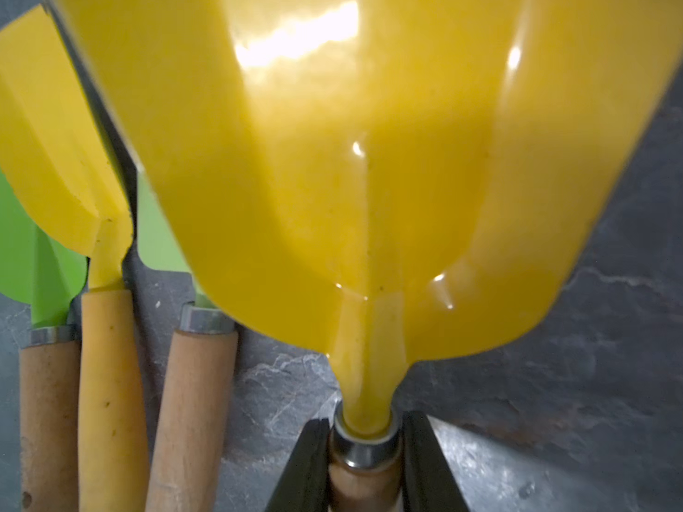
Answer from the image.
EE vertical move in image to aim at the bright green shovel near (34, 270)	up
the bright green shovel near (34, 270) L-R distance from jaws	left: 17 centimetres
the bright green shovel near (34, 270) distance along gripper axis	8 centimetres
